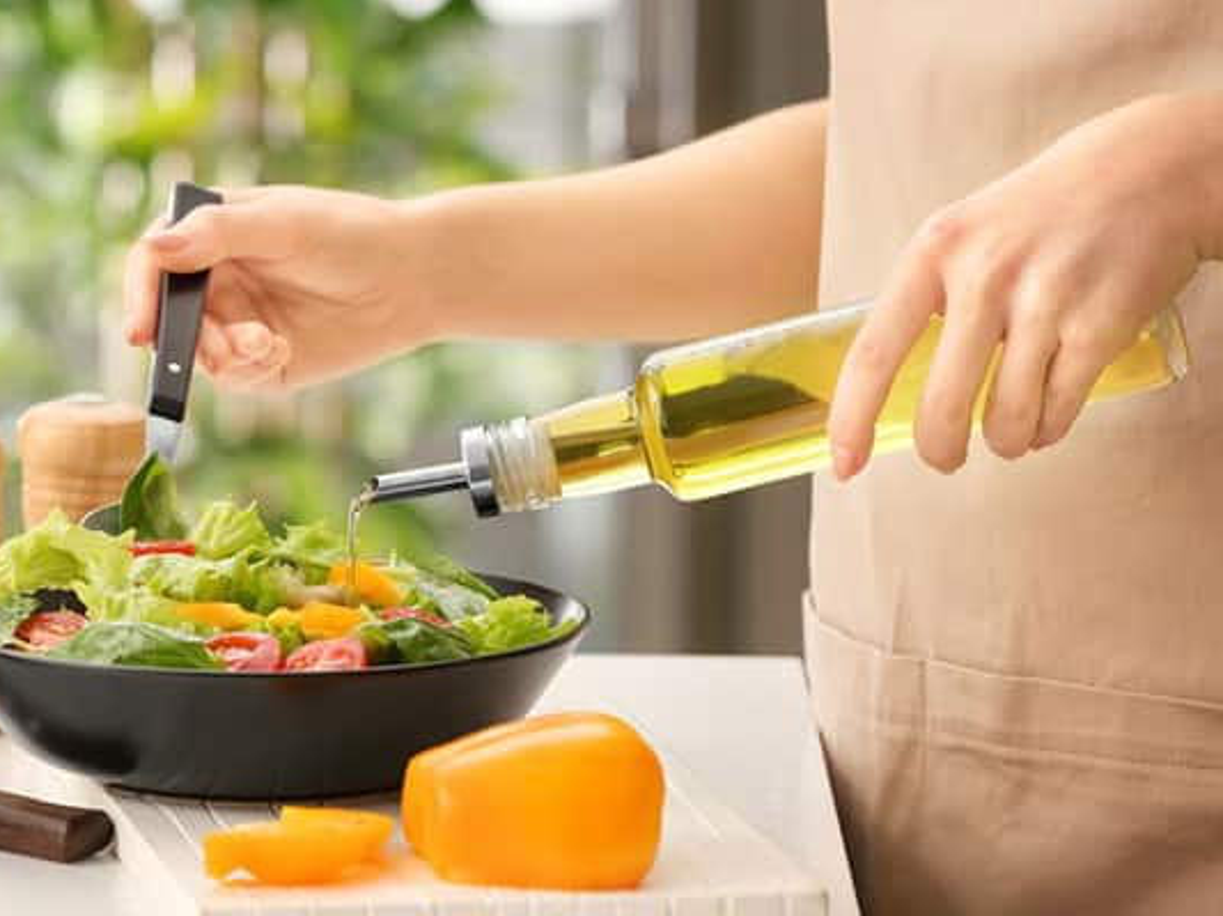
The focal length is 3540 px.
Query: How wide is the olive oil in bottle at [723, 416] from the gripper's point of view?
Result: 5.2 cm
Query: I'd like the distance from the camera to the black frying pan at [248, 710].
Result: 125.6 cm
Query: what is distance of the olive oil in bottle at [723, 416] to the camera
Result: 124.6 cm
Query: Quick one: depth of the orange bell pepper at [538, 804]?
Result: 116.5 cm
